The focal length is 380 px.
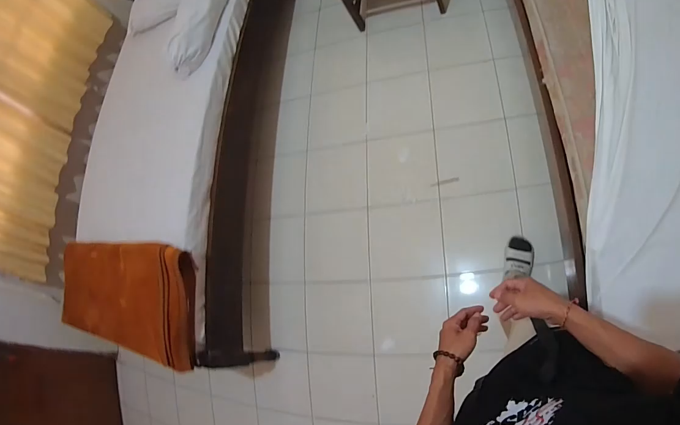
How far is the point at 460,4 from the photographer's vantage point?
160.3 cm

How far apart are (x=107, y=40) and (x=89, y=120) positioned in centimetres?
55.3

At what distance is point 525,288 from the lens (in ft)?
1.750

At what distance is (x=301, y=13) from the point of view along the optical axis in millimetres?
2062

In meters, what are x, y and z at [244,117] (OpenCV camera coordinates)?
(-0.426, -0.393, 1.571)

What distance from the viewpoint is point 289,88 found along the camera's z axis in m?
1.900

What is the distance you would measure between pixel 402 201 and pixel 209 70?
977 mm

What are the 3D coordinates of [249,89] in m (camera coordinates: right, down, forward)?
(-0.433, -0.544, 1.648)

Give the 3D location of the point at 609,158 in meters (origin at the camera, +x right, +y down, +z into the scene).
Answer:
(0.623, -0.109, 0.712)

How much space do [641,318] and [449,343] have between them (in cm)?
46.4

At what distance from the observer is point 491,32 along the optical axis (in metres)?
1.492

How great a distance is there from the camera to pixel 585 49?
2.612ft

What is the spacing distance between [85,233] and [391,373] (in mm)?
1604

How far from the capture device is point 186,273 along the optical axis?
1.233 m

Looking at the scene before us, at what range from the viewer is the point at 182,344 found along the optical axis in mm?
1166

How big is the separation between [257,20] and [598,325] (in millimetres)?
1839

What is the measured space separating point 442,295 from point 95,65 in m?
2.527

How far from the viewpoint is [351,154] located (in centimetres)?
167.1
